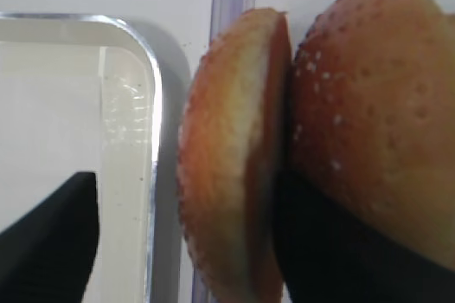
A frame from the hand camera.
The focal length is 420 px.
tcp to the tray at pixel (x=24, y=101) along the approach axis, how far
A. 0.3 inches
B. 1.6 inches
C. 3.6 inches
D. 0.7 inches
C
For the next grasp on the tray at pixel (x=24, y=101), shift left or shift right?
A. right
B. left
B
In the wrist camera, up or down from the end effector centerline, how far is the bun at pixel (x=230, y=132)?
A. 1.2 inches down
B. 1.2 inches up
B
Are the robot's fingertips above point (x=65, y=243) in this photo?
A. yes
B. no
A
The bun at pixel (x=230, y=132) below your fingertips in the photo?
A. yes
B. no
B
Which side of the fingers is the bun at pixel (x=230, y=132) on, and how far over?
0.4 inches to the right
